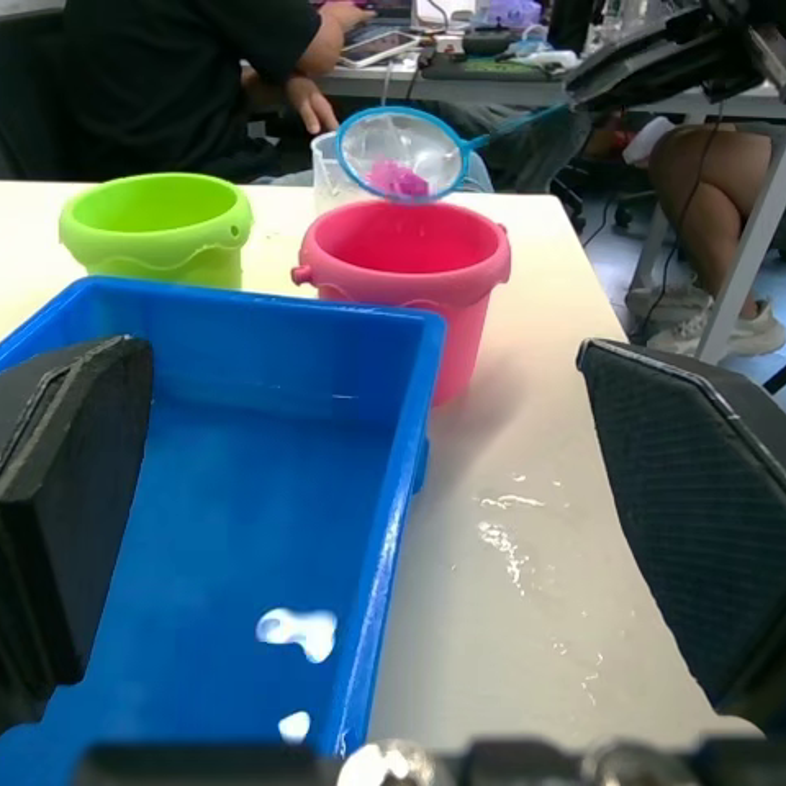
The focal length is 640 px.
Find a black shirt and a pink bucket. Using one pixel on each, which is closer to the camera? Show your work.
Black shirt: pixel (159, 102), depth ~ 100.2 cm
Pink bucket: pixel (433, 257), depth ~ 38.9 cm
Depths: 38.9 < 100.2
Closer to the camera: pink bucket
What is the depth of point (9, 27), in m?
0.973
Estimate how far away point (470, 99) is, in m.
1.094
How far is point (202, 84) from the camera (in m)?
1.014
